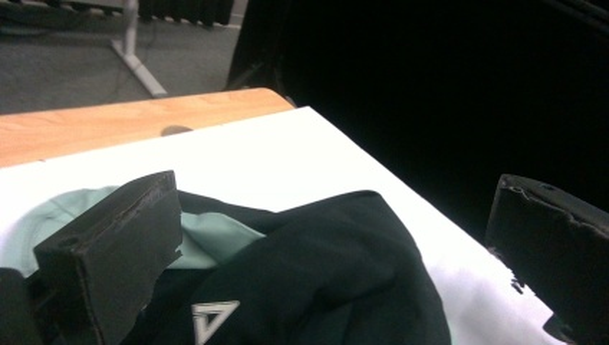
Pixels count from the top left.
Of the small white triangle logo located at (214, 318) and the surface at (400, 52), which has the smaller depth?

The small white triangle logo located at (214, 318)

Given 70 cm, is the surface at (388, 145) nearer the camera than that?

No

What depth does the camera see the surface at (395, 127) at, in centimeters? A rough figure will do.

About 118 cm

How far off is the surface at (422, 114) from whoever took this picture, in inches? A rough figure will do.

About 44 in

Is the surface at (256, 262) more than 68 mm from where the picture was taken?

Yes

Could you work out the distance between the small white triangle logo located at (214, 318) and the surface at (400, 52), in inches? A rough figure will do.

About 45 in

